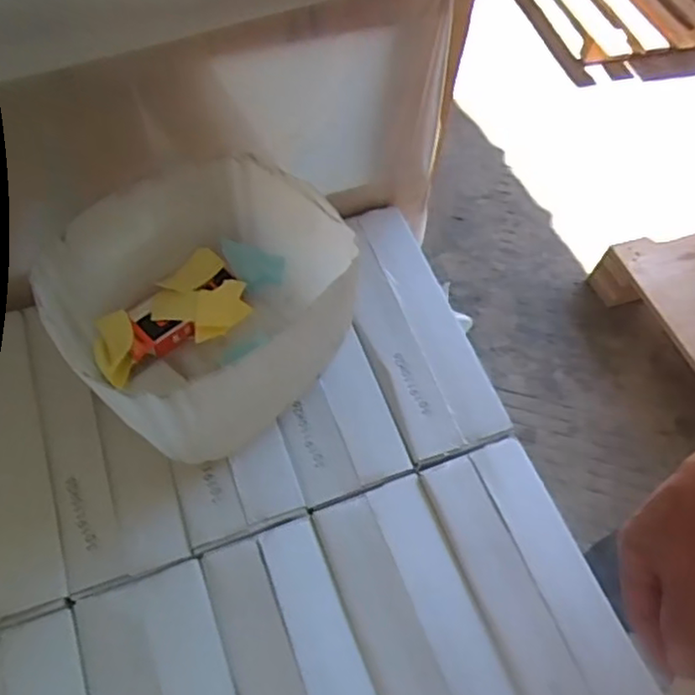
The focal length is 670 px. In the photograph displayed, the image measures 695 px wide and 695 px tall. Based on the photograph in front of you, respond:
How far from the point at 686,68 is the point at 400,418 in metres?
1.769

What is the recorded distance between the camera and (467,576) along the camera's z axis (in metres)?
0.602

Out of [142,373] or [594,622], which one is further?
[142,373]

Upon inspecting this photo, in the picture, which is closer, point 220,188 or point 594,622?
point 594,622

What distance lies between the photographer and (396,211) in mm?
827

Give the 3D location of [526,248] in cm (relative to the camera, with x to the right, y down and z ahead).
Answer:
(38.7, -21.3, 144.7)

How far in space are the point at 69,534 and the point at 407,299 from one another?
1.367ft

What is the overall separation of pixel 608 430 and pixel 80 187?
998mm

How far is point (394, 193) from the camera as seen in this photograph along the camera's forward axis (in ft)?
2.651

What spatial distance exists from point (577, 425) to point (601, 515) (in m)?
0.173

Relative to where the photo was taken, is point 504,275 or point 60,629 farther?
point 504,275

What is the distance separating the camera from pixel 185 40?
1.762ft

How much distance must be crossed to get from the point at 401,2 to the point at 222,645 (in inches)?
22.81

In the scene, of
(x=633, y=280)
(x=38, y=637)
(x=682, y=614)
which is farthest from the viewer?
(x=633, y=280)

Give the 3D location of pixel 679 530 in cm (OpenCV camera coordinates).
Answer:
(18.4, 10.1, 37.0)

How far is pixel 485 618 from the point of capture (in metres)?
0.582

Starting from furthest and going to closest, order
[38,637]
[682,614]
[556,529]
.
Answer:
1. [556,529]
2. [38,637]
3. [682,614]

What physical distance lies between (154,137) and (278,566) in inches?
15.75

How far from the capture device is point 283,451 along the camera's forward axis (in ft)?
2.141

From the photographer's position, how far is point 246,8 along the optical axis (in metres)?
0.538

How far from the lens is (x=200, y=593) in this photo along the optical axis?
23.04 inches

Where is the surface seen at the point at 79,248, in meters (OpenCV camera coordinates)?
(-0.236, -0.088, 0.589)

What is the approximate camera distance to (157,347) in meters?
0.673
